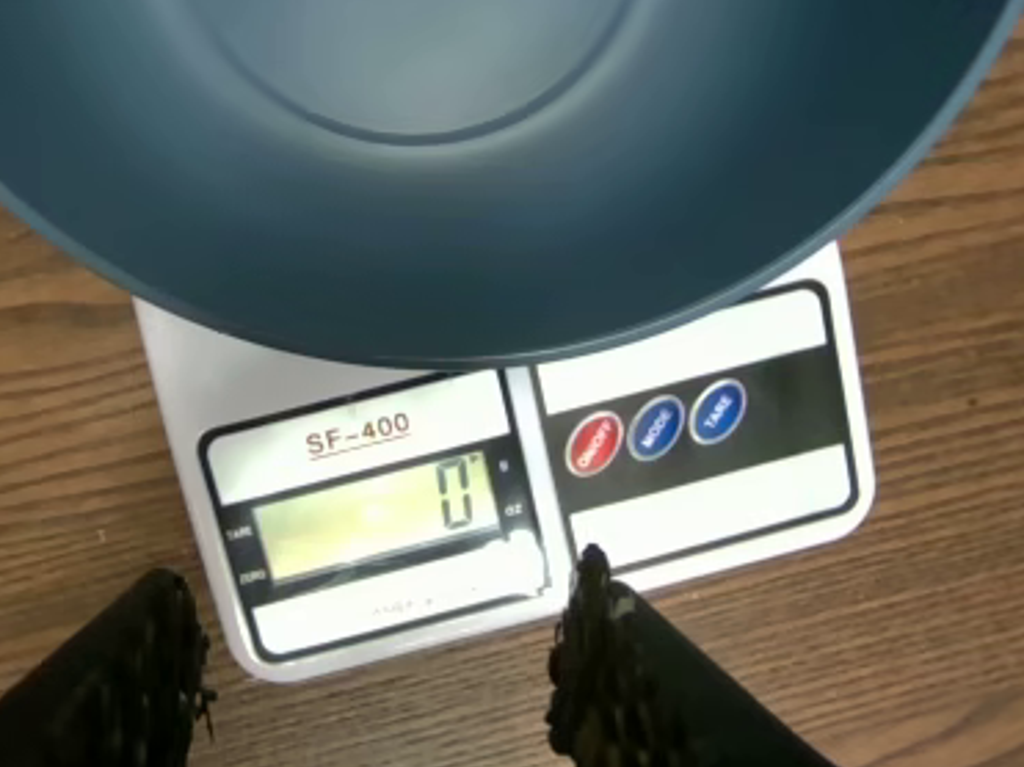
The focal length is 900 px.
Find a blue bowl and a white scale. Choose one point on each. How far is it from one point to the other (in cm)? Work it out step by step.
Blue bowl: at (440, 78), depth ≈ 18.2 cm
White scale: at (404, 492), depth ≈ 19.7 cm
Difference in the image plane ≈ 8.7 cm
Depth difference = 19.7 − 18.2 = 1.5 cm
Total distance = √(difference in the image plane² + depth difference²) = √(8.7² + 1.5²) = 8.8 cm
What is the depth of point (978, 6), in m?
0.118
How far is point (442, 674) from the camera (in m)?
0.217
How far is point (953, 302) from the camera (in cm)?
22.0
